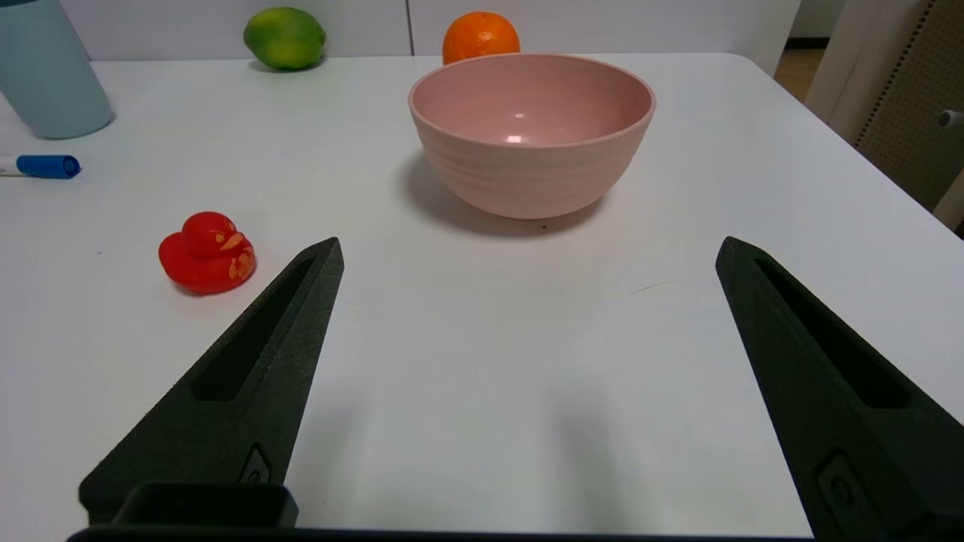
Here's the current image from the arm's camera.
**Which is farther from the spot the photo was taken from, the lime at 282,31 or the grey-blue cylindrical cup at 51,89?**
lime

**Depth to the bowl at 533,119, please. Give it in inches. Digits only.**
14.9

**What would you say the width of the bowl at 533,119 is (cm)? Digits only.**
12.7

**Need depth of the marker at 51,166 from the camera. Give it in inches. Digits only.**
14.8

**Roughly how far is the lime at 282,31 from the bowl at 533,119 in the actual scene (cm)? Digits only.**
33.3

